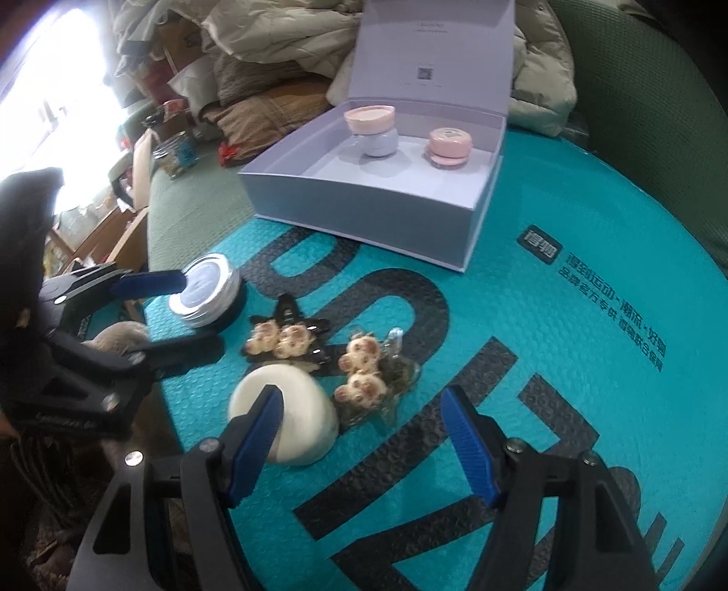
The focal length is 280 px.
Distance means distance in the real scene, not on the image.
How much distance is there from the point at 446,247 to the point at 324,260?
0.321 feet

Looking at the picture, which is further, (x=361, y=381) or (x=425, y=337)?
(x=425, y=337)

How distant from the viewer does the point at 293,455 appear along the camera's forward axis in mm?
121

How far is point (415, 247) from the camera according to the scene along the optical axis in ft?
0.66

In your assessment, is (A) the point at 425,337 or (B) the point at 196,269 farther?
(B) the point at 196,269

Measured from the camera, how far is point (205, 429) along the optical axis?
0.17 m

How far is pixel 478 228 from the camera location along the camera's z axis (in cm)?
20.5

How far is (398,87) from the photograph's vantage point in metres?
0.27

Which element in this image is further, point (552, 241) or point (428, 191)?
point (428, 191)

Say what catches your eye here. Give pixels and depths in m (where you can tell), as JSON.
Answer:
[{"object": "lilac gift box", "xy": [364, 218], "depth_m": 0.203}, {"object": "teal mailer", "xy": [569, 318], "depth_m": 0.165}, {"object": "clear bear clip", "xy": [369, 369]}, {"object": "black bear hair clip", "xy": [285, 338], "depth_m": 0.151}, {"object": "white jar", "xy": [285, 408]}, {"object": "small glass jar", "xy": [177, 155]}]

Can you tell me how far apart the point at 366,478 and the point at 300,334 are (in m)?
0.09

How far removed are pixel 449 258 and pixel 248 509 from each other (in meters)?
0.22

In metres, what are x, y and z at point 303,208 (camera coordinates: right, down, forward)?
(-0.051, -0.091, 0.228)

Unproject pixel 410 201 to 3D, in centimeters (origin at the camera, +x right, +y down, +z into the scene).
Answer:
(3.1, -7.2, 16.8)

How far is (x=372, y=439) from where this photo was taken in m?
0.15

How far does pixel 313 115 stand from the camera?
1.251 ft

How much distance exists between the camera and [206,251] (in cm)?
26.8

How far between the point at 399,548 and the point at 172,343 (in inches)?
6.18
